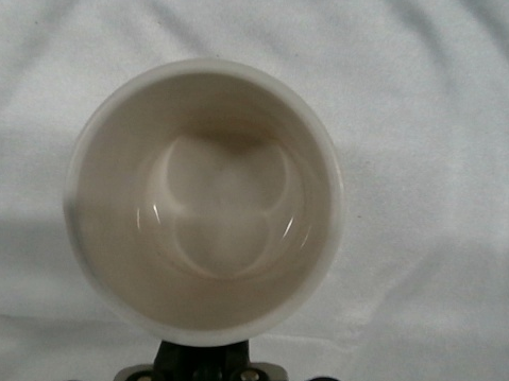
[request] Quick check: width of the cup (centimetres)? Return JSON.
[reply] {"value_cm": 9.6}
